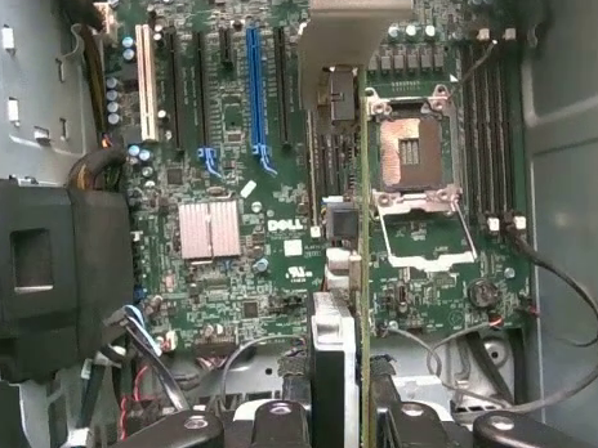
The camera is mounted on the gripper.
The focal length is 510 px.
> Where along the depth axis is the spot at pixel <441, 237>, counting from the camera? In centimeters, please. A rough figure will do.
40
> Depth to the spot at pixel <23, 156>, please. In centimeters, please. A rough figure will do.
28
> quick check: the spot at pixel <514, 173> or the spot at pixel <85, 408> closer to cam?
spot at pixel <85, 408>
